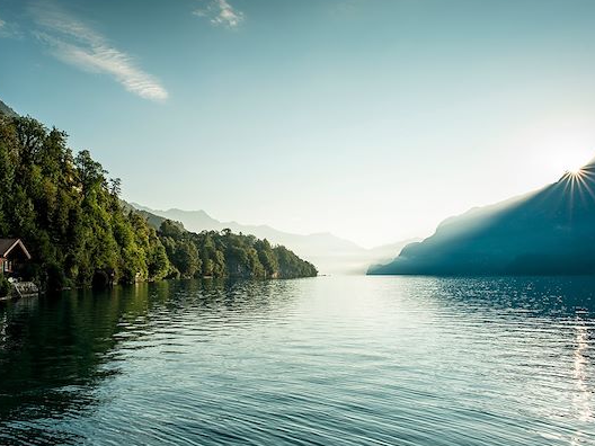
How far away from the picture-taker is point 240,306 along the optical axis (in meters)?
70.6

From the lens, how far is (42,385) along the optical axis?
2094 cm

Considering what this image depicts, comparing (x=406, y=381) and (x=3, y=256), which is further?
(x=3, y=256)

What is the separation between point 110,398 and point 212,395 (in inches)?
172

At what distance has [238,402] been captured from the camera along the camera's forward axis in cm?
1919

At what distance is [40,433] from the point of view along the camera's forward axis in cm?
1488

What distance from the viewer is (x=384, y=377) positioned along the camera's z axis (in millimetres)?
24781

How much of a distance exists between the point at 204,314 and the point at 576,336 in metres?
40.0

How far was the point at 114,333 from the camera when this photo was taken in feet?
125

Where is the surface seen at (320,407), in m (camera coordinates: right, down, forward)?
(0.94, 7.64, 18.87)

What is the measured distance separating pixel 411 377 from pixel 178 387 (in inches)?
487

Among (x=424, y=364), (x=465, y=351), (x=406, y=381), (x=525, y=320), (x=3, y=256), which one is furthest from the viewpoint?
(x=3, y=256)

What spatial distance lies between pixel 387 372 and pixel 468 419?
332 inches

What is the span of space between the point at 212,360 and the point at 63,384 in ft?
29.7

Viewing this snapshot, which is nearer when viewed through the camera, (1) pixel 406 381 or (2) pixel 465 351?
(1) pixel 406 381

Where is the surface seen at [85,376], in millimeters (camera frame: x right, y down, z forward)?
(-11052, 8003, 23056)

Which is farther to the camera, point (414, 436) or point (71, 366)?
point (71, 366)

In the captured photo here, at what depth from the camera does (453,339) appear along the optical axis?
133ft

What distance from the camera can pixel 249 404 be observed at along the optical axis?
1887 centimetres

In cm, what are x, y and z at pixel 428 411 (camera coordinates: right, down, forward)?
(530, 767, 1873)

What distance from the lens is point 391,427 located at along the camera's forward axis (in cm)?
1663

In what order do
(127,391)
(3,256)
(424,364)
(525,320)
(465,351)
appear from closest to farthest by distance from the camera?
(127,391), (424,364), (465,351), (525,320), (3,256)

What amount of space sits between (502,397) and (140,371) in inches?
724
